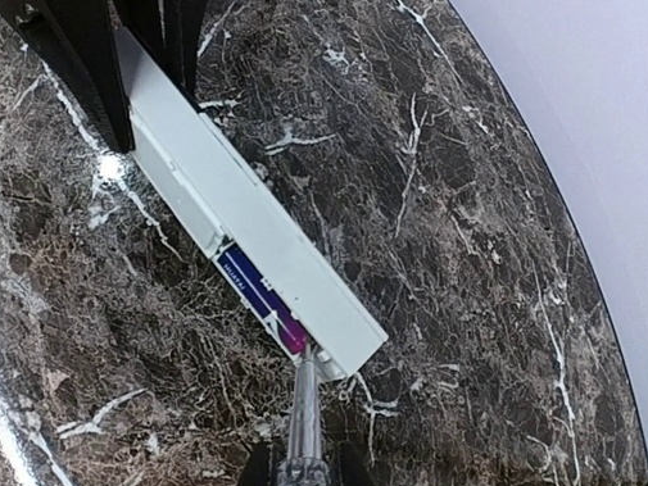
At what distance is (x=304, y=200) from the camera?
36.1 cm

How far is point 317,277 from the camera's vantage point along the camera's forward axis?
0.137 metres

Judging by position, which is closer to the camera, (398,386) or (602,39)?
(398,386)

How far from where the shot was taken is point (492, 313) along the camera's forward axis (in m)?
0.414

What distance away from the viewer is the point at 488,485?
362 millimetres

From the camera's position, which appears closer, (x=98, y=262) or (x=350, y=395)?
(x=98, y=262)

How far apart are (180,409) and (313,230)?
0.571ft

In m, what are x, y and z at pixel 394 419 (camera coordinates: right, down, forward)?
(0.059, 0.146, 0.342)

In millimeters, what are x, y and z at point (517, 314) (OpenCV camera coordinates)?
(204, 76, 429)

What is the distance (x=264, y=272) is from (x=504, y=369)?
0.357 meters

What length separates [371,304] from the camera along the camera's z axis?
0.361 m

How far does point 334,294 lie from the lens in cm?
13.8

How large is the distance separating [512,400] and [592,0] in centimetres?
46.6

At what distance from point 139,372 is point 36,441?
0.298ft

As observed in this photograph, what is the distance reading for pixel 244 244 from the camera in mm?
132

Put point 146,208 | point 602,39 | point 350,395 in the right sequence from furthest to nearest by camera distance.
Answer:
point 602,39 > point 350,395 > point 146,208

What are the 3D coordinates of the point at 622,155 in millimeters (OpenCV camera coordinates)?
(371, -106, 452)

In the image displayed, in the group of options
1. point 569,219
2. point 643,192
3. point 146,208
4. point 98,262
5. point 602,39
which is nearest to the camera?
point 98,262

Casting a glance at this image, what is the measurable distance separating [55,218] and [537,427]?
48.9cm

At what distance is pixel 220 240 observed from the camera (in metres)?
0.137

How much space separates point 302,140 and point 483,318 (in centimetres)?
24.1

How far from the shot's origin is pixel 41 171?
0.278m

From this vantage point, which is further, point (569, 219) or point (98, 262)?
point (569, 219)
